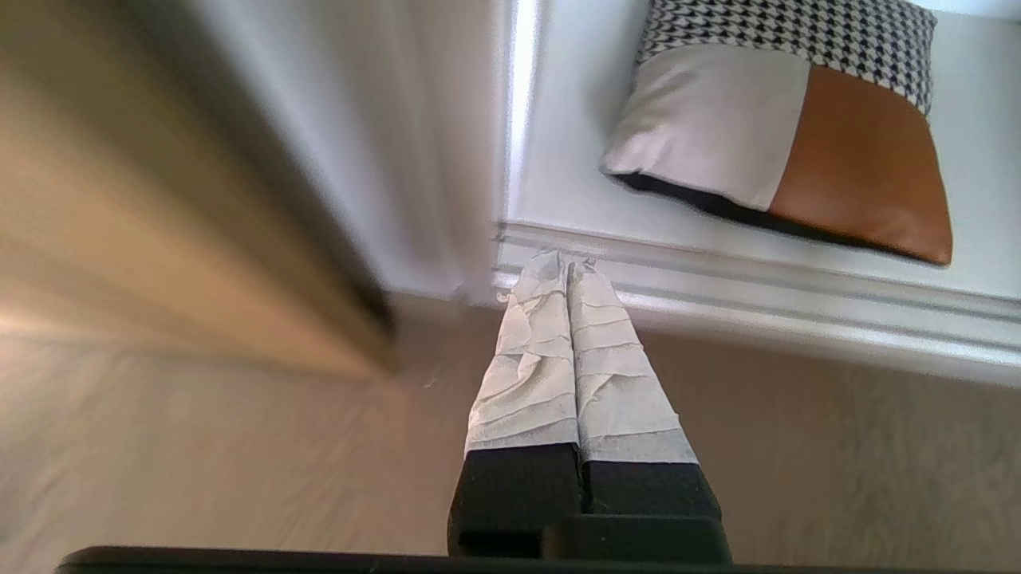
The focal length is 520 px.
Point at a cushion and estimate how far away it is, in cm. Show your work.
Location: (770, 132)
Endpoints: (636, 74), (929, 134)
Size in the image = √((929 − 636)² + (134 − 74)²) = 299 px
Actual size ≈ 36.4 cm
Distance = focal length × actual size / size in the image = 520 × 36.4 / 299 = 63.3 cm
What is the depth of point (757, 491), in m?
0.69
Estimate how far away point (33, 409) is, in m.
0.68
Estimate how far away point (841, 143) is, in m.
0.60
